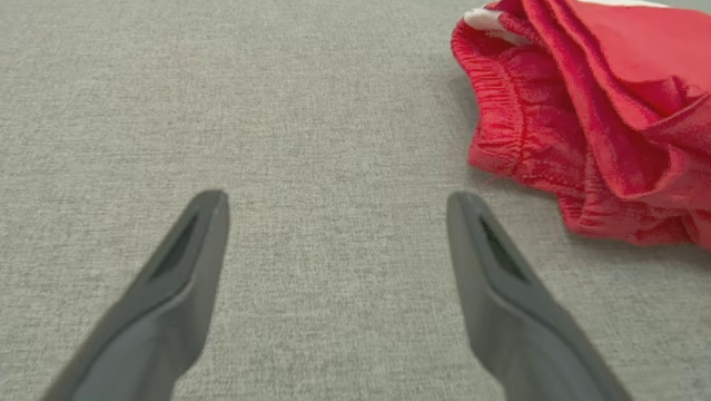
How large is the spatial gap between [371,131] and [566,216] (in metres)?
0.088

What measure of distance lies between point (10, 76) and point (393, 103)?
0.630 feet

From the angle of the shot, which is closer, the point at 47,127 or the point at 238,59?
the point at 47,127

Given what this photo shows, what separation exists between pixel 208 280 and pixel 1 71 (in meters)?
0.245

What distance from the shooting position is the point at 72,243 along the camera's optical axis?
188mm

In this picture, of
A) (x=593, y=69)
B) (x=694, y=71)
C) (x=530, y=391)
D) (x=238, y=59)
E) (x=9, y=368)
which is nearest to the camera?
(x=530, y=391)

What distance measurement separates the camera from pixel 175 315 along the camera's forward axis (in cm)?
7.6

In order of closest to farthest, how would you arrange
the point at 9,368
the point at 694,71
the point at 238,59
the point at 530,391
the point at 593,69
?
the point at 530,391 → the point at 9,368 → the point at 593,69 → the point at 694,71 → the point at 238,59

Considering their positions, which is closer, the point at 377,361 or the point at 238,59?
the point at 377,361

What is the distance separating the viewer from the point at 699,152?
6.71 inches

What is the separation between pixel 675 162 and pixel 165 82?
21.7cm

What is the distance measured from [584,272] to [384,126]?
103 millimetres

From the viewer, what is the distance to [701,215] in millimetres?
186

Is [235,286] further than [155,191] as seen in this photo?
No

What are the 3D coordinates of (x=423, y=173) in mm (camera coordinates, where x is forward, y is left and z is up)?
(227, -28, 12)

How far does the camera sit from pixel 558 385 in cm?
7.1

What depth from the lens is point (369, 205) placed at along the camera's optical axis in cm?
21.2

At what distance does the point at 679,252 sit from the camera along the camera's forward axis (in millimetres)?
209

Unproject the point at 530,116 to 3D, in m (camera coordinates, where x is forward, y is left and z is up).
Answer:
(0.213, -0.068, 0.033)

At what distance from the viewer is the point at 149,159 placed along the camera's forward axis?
0.721 ft

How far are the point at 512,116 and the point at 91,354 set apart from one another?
7.23 inches

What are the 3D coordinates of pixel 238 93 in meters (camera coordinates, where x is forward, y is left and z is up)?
(0.257, 0.056, 0.052)

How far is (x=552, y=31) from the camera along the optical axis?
208 mm
